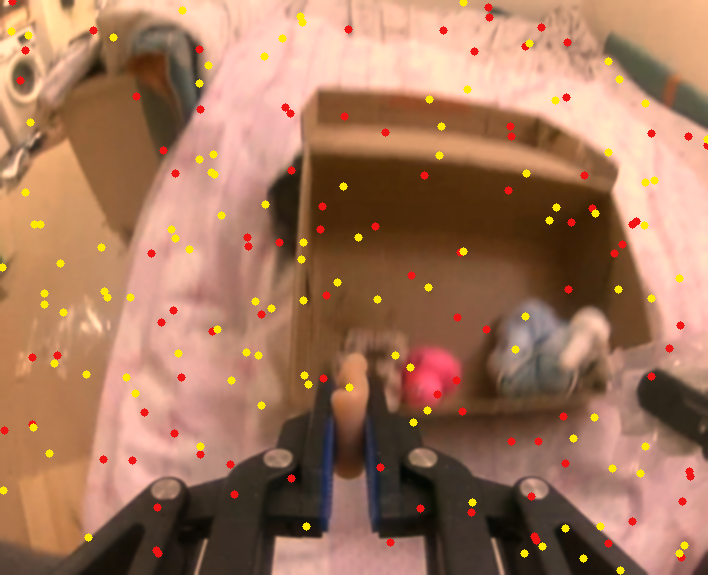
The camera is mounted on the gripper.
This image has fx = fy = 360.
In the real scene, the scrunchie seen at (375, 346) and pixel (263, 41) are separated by 63.9 centimeters, point to point.
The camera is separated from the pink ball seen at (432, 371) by 26.2 centimeters.
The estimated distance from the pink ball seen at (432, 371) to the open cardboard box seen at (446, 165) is 15.7 centimeters.
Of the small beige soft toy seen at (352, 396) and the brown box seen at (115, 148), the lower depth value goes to the small beige soft toy.
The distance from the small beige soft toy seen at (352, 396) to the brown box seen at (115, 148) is 88.3 centimeters.
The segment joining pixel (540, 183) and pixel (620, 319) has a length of 14.1 centimeters.
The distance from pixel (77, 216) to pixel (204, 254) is 123.4 centimeters.
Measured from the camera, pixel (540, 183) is 27.7 centimeters away.
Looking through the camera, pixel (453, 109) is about 39.8 centimeters away.
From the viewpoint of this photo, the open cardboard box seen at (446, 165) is 26.6 centimeters away.
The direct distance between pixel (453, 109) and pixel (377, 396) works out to 40.0 centimeters.
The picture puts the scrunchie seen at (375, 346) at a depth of 29.4 centimeters.
